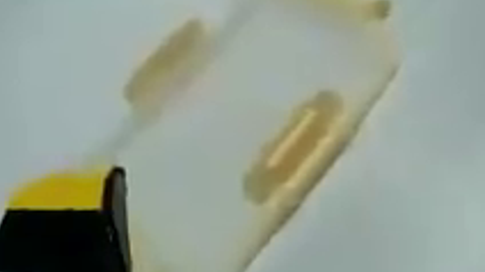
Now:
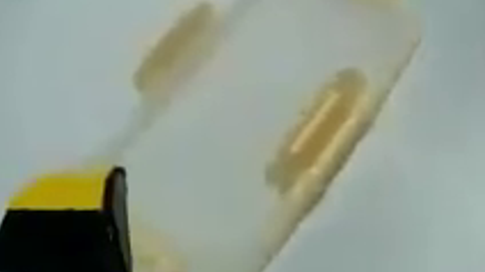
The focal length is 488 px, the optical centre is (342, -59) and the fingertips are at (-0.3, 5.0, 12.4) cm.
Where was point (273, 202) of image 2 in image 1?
[250, 212]
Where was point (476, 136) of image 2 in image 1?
[456, 157]
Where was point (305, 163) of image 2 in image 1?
[281, 177]
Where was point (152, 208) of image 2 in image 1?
[141, 214]
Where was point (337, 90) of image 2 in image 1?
[314, 109]
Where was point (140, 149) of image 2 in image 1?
[134, 153]
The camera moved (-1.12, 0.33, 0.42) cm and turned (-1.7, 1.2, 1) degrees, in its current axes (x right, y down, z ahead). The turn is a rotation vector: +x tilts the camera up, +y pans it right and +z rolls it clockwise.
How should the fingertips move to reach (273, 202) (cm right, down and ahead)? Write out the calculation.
Match in image 1: (250, 212)
Lens distortion: too large to triangulate
Depth by eye ≈ 18.9 cm
Right of the camera ≈ -3.0 cm
Down from the camera ≈ 11.4 cm
Offset = (right, down, depth) - fingertips = (-3.0, 11.4, 18.9) - (-0.3, 5.0, 12.4) = (-2.7, 6.4, 6.5) cm
Between the fingers? no
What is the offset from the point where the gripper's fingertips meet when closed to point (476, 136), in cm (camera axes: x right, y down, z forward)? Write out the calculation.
Match in image 1: (456, 157)
Lens distortion: large, but it has little effect on this depth
Without the rotation = (456, 157) rotated by (1.7, -1.2, -1) degrees = (447, 137)
Shift in x = 447 - 476 = -29 px
Pixels from centre = 447 - 342 = 105 px
Depth = (focal length × move right - pixels from centre × move ahead) / shift = (488 × (-1.12) - 105 × 0.42) / (-29) = (-546.56 - 44.1) / (-29) = -590.66 / (-29) = 20.4 cm
Right of the camera ≈ 6.2 cm
Down from the camera ≈ 8.9 cm
Offset = (right, down, depth) - fingertips = (6.2, 8.9, 20.4) - (-0.3, 5.0, 12.4) = (6.5, 3.9, 8.0) cm
Between the fingers? no
